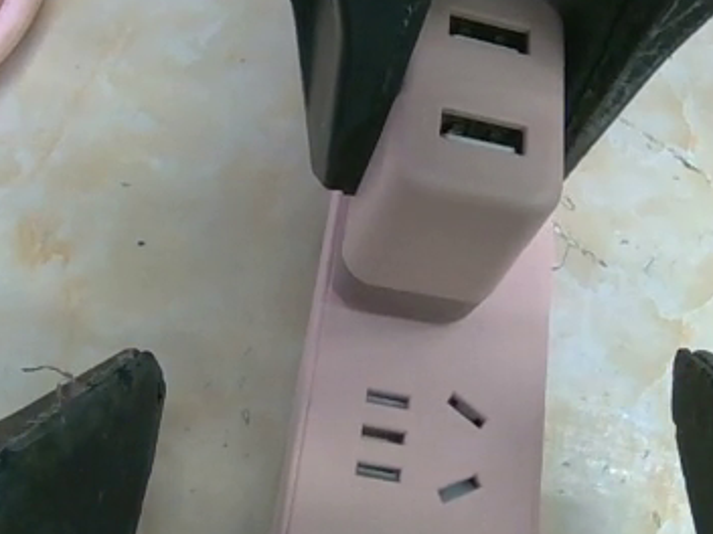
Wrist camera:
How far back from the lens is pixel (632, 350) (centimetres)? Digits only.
19.3
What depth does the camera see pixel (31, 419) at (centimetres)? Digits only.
11.4
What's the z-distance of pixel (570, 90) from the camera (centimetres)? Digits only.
13.3
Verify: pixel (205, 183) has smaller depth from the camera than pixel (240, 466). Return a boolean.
false
